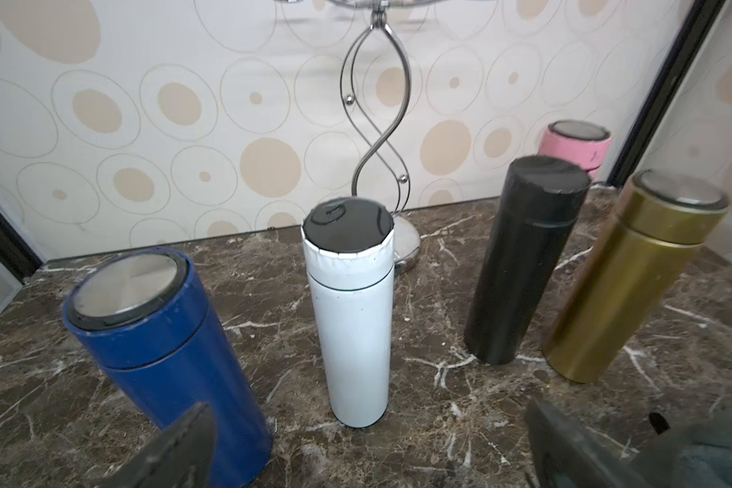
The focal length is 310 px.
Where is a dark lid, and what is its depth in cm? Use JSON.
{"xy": [347, 224], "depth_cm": 20.5}
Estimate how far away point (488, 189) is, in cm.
68.3
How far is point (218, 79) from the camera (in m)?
0.464
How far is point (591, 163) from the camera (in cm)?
32.0
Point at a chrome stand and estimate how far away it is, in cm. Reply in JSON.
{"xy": [406, 236], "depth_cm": 53.0}
